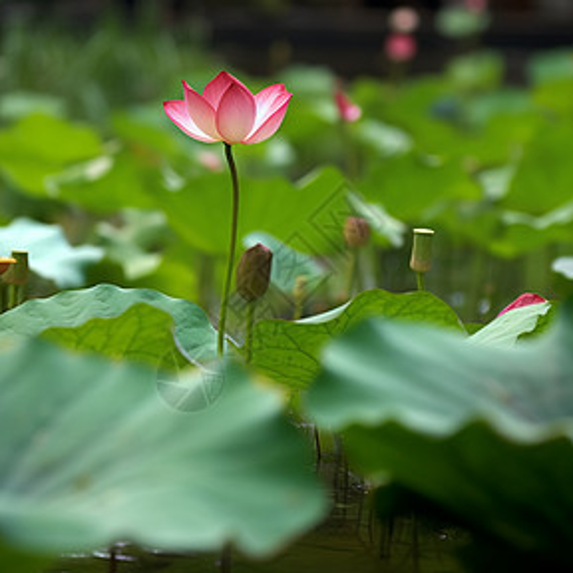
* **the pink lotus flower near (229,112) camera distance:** 2.5m
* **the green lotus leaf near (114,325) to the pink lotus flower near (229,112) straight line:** 0.3m
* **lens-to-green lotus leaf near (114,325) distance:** 2.4m
